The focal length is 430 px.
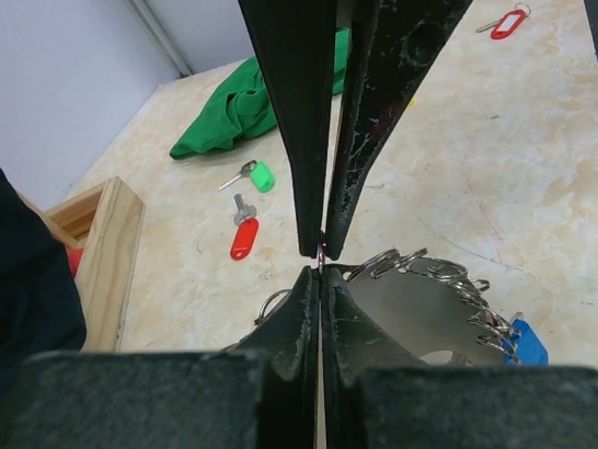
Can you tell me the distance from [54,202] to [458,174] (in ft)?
1.958

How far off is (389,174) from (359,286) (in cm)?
24.7

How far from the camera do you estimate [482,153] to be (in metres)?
0.351

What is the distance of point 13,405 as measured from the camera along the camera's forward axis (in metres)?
0.033

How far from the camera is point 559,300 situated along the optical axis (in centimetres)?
24.5

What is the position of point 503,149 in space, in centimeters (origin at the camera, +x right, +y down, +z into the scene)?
(16.9, -6.2, 34.4)

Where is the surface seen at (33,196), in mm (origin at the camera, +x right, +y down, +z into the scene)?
(-389, -41, 642)

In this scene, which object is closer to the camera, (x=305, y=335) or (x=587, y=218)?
(x=305, y=335)

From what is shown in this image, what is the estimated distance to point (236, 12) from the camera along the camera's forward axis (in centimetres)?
76.3

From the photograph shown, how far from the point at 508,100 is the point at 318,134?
13.54 inches

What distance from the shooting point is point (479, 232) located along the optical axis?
0.301 meters

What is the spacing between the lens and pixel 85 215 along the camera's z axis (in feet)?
1.728

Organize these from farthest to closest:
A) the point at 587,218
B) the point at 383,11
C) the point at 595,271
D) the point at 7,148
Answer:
the point at 7,148, the point at 587,218, the point at 595,271, the point at 383,11

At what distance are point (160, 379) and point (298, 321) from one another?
66mm

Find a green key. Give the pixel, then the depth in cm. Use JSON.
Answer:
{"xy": [260, 175], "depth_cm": 46.3}

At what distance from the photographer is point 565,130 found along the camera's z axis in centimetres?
32.8

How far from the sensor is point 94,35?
0.738m

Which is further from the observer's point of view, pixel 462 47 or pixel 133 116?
pixel 133 116
